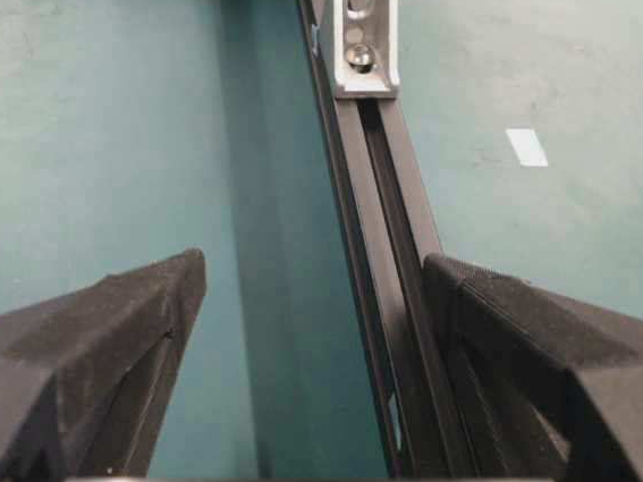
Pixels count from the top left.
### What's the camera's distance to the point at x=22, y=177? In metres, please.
approx. 0.215 metres

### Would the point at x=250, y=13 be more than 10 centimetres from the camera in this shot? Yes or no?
yes

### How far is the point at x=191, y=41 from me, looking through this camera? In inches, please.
approx. 10.4 inches

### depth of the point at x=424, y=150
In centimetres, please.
approx. 24.7 centimetres

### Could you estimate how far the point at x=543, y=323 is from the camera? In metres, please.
approx. 0.109 metres

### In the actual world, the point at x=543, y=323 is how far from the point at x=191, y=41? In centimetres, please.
approx. 19.4 centimetres

